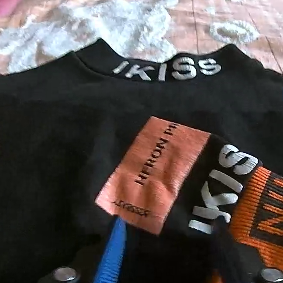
Operator: From the camera's point of view, is the surface at 125,137 or the surface at 150,252 farther away?
Robot: The surface at 125,137 lies farther out.
Operator: How much deeper does the surface at 21,122 sit in the image than the surface at 104,147? (Unit: inches)
Robot: Approximately 1.3 inches.
Operator: depth from camera for the surface at 280,195
(Unit: inches)
Robot: The depth is 4.7 inches.
Operator: depth from camera for the surface at 206,76
(Unit: inches)
Robot: Estimated at 8.3 inches.
Operator: How far off is the surface at 279,229 from whoever took this picture? (Unit: inches)
Robot: 4.2 inches.
Operator: what is distance between the surface at 280,195 and the surface at 104,147
(Unit: inches)
Robot: It comes to 4.0 inches.
